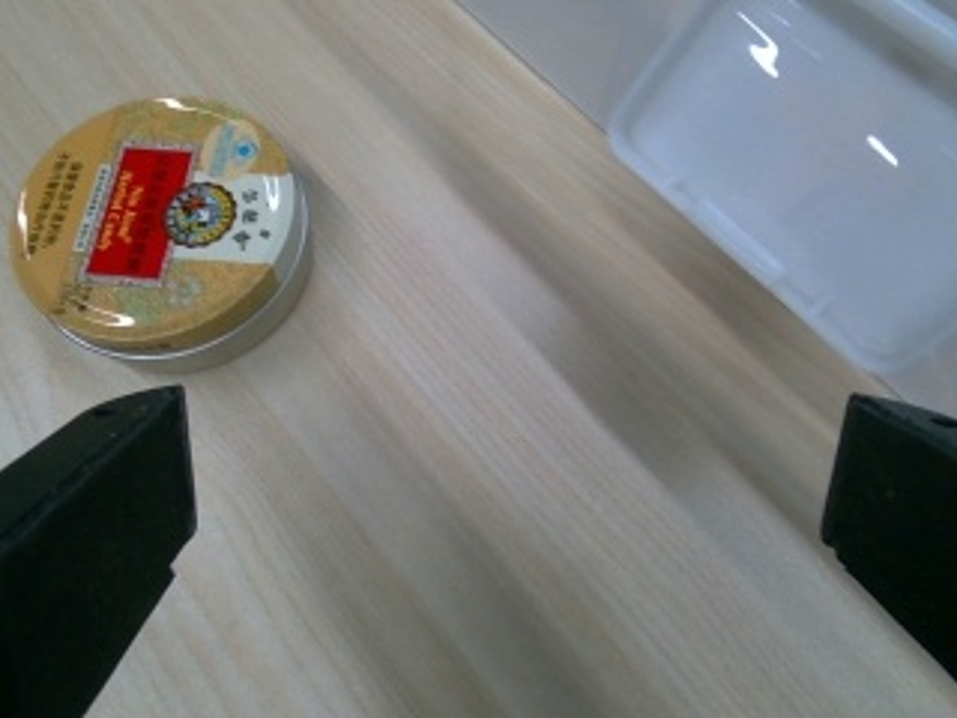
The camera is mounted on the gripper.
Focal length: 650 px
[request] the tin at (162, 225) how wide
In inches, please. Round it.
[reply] 3 inches
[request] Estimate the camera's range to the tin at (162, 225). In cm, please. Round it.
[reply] 16 centimeters
